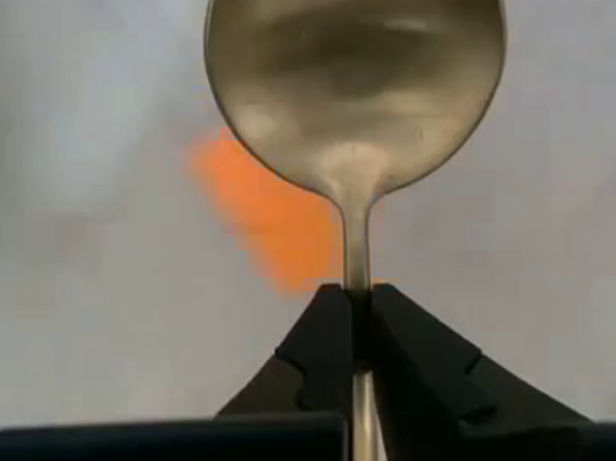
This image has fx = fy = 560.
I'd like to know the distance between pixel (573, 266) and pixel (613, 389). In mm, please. Somewhere around 45 mm.
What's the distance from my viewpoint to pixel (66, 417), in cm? It's 20.8 cm away.
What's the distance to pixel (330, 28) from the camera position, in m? 0.101 m, roughly.
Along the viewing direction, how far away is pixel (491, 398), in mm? Approximately 63 mm.
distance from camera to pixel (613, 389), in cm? Maybe 19.2 cm.
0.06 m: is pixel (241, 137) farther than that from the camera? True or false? true
